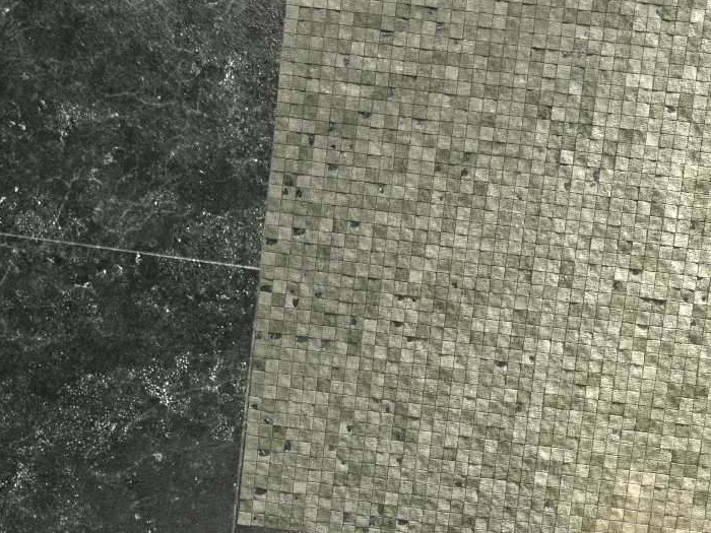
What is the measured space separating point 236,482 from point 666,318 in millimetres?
712

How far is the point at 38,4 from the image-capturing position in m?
1.43

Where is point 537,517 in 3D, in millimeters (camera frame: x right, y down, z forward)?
(278, 386, 1336)

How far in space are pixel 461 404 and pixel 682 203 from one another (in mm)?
450

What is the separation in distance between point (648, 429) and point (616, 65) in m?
0.55

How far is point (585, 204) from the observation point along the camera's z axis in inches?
50.5

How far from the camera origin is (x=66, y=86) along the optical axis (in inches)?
56.5

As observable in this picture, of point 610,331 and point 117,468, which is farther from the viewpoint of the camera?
point 117,468

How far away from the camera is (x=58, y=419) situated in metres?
1.48

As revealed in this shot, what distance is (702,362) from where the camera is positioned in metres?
1.27

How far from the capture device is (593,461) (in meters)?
1.31

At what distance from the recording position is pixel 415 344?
1353mm

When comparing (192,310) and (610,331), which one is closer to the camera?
(610,331)

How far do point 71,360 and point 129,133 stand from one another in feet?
1.19

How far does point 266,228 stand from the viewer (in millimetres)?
1387

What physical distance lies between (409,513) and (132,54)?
32.0 inches

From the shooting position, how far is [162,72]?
140 cm

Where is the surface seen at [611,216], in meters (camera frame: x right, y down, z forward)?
(0.38, -0.07, 1.28)

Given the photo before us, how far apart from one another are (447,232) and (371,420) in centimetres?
31

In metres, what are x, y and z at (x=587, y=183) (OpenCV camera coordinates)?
(0.34, -0.12, 1.28)
